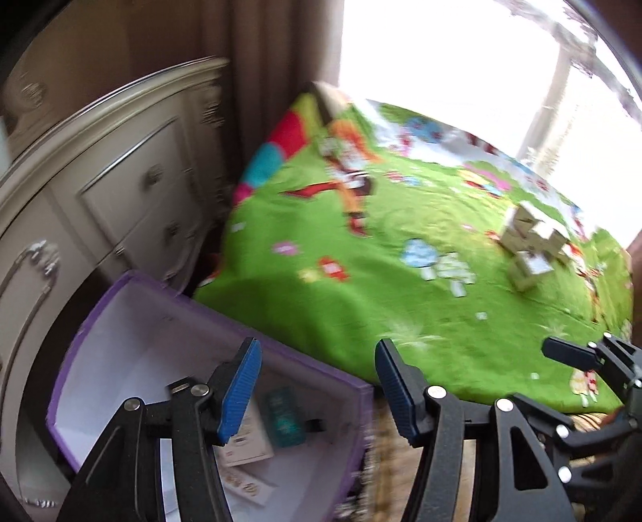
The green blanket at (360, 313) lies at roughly 218 millimeters from the camera.
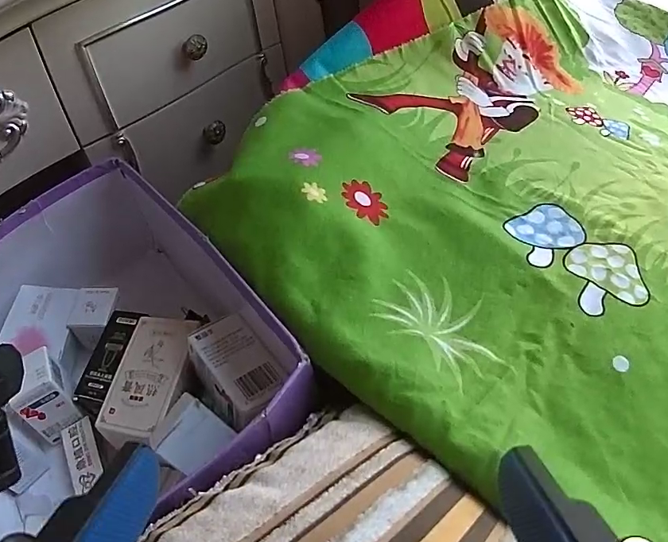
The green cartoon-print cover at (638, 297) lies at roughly 245 millimeters from the camera.
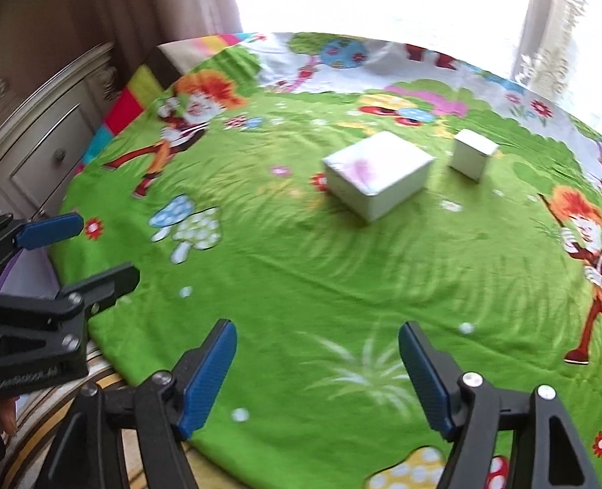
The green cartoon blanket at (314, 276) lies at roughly 219 millimeters from the camera.
